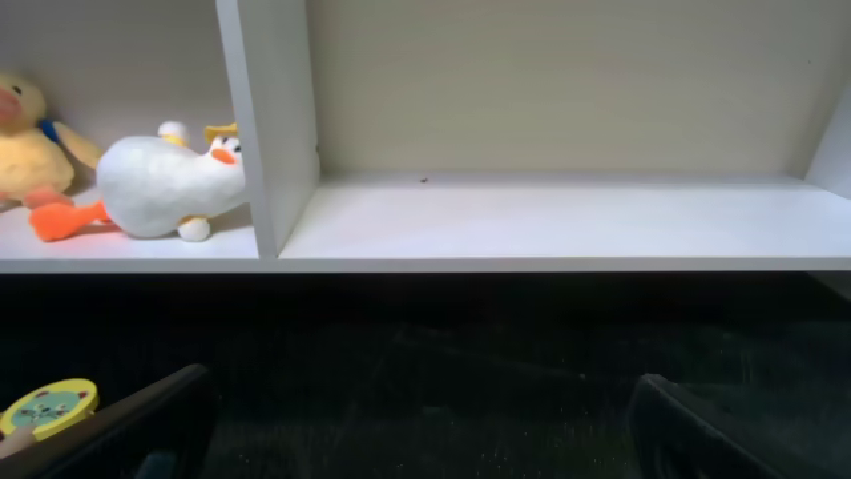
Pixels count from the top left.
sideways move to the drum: 246 mm to the left
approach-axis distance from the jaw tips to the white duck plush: 220 mm
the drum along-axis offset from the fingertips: 120 mm
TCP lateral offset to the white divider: 114 mm to the left
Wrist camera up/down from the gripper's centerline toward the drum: down
